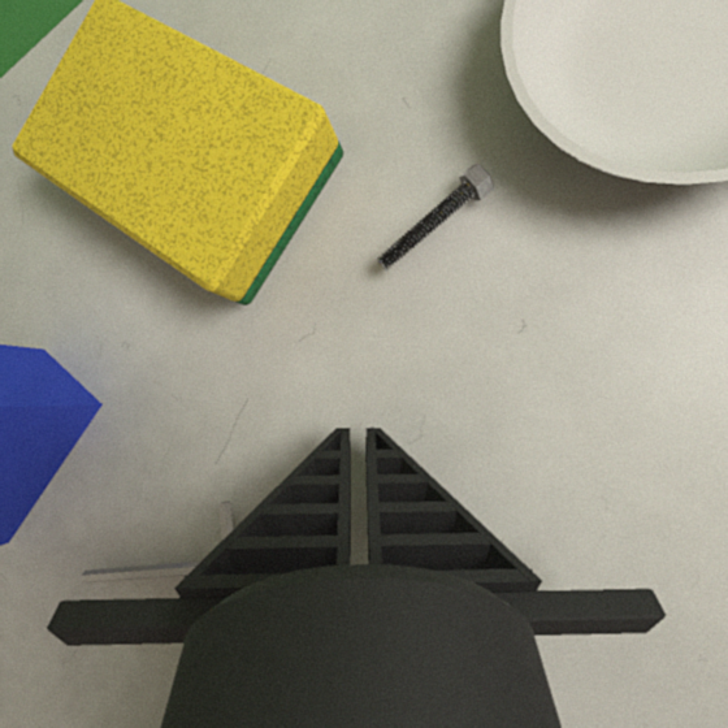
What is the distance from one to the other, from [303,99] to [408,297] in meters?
0.067

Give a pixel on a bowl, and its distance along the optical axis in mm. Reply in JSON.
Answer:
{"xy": [625, 82], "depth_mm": 124}

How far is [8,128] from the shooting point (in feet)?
0.599

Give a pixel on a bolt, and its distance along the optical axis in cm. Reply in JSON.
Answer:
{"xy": [437, 217], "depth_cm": 13.1}

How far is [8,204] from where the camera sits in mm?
180

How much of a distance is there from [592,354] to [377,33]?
133 mm

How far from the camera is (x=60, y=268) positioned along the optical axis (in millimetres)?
171

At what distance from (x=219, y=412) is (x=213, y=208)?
0.070m

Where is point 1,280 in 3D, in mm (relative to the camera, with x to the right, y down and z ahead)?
(-155, -36, 177)

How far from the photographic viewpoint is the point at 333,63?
150mm

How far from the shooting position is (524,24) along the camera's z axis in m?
0.121

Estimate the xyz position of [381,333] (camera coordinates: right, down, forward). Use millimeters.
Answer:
(6, -10, 139)

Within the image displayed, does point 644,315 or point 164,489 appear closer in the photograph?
point 644,315

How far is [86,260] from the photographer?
0.168 metres

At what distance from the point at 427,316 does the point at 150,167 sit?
0.102 m

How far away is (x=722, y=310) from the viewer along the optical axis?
11.8cm

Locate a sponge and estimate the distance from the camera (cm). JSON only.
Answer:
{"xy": [181, 147], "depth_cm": 13.3}

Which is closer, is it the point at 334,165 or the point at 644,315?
the point at 644,315

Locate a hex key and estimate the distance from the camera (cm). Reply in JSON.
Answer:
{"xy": [157, 568], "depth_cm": 14.7}

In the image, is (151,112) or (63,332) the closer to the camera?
(151,112)

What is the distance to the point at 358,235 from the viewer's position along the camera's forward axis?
0.144 m
